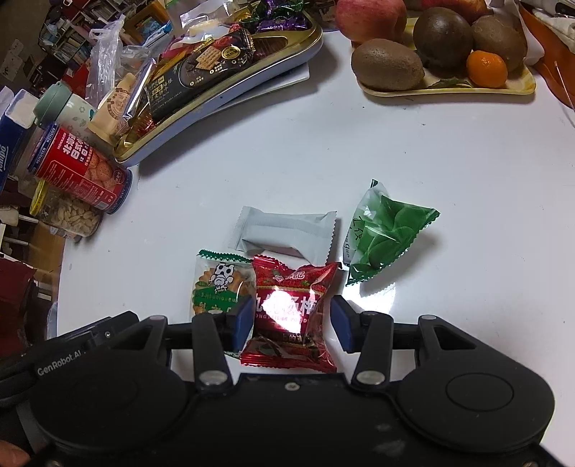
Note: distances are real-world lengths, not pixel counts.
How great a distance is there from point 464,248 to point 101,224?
45.5 centimetres

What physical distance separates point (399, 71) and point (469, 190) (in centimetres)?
11.0

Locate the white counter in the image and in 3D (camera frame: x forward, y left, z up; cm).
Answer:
(449, 172), at (17.3, -11.7, 4.7)

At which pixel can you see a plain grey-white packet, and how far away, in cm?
(285, 234), 18.4 cm

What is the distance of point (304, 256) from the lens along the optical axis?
17.9 cm

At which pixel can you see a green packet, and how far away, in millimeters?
[386, 236], 148 millimeters

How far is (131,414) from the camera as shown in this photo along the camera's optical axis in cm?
3.8

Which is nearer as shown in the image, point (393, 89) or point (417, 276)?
point (417, 276)

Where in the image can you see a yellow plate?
(518, 87)

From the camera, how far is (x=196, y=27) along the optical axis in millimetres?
243

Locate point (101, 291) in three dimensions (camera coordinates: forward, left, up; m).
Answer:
(0.291, 0.261, -0.078)

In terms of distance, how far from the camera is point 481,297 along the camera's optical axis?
14.0cm

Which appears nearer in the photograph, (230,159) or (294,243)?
(294,243)

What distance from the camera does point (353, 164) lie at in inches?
8.14

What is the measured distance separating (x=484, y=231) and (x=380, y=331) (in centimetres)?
13.0

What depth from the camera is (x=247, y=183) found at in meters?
0.243

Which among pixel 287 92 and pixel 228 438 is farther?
pixel 287 92

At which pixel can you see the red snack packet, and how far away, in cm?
[293, 315], 15.0 cm

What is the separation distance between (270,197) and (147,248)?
0.523ft

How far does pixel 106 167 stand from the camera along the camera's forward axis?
0.294 meters

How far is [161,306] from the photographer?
238 millimetres

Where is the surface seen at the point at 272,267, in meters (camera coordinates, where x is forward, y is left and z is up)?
(0.181, 0.015, -0.022)
